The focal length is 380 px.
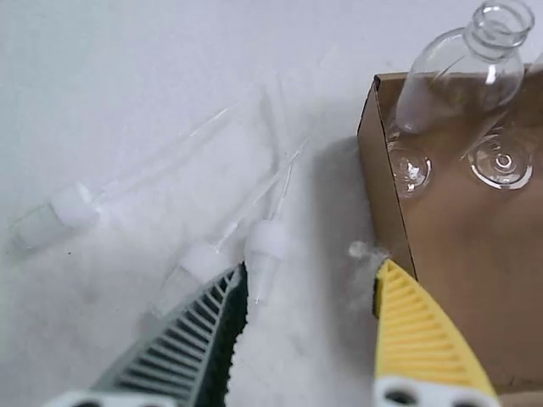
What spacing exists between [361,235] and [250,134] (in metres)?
0.092

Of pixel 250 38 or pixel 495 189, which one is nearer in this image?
pixel 495 189

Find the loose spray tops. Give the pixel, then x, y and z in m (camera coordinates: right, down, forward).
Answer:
(263,246), at (-0.004, 0.021, 0.199)

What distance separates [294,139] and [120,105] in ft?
0.375

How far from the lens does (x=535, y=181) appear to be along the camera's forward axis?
0.223 metres

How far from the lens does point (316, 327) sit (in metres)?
0.191

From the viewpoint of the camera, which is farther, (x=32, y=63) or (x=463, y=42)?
(x=32, y=63)

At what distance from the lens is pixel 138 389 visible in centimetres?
7.9

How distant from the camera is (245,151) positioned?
9.19 inches

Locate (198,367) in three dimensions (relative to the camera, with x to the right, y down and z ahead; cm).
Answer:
(-1.6, 3.6, 8.5)

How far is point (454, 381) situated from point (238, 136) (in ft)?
0.612

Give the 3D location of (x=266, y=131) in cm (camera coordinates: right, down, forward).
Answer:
(-0.3, -4.7, 24.0)

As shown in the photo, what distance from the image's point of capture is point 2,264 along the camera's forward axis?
20.4 centimetres

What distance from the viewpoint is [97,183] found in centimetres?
22.4

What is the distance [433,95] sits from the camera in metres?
0.161

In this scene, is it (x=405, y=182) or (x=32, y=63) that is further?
(x=32, y=63)

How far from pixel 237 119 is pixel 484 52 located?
0.144 m

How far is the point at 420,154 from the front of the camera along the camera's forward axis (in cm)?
22.7
